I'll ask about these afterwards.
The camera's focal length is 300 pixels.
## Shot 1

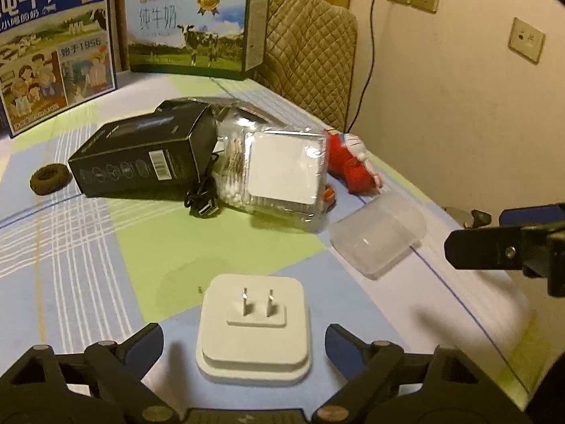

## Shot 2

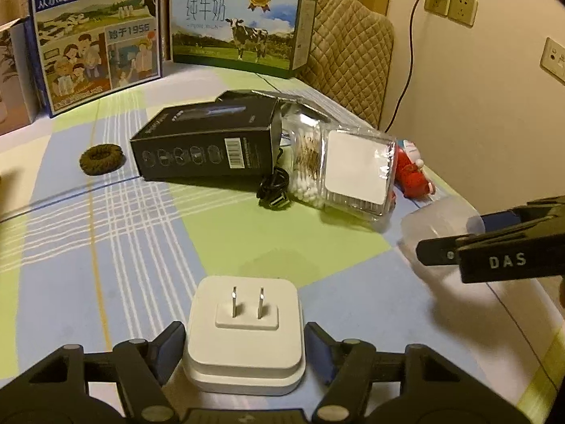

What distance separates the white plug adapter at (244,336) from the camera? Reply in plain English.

From where the picture was taken, the white plug adapter at (244,336) is about 140 mm away.

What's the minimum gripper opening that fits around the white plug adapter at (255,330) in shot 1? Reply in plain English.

The white plug adapter at (255,330) in shot 1 has a width of 60 mm.

